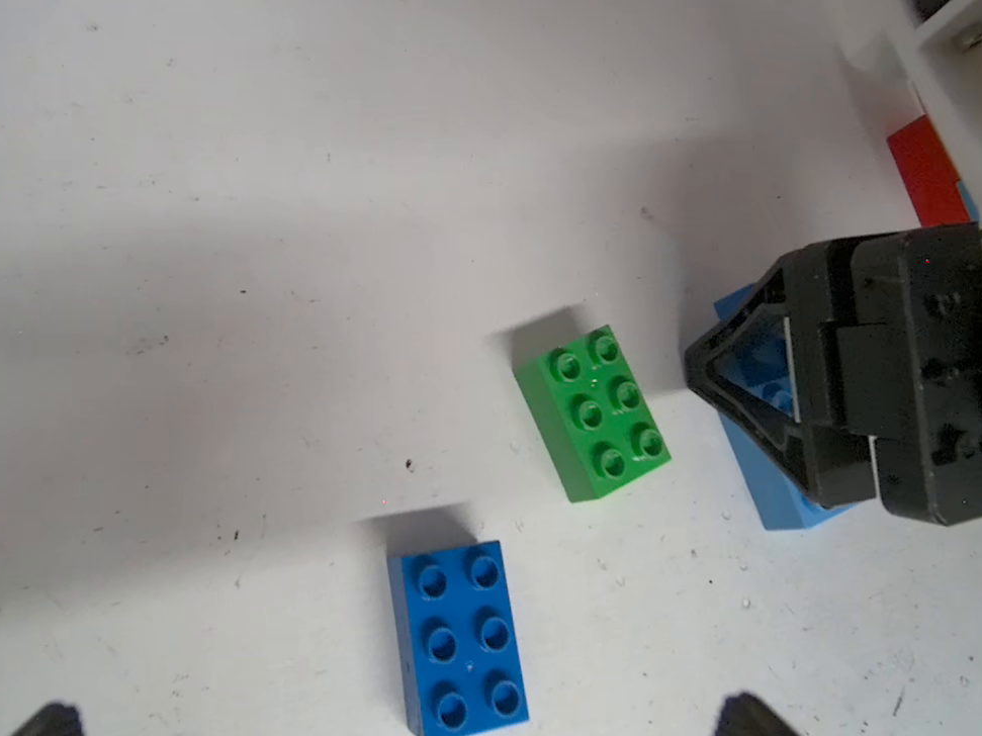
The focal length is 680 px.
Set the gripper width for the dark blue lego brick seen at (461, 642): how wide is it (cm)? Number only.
3.2

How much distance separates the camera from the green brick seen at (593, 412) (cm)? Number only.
22.7

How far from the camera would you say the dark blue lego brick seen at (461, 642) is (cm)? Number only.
19.7

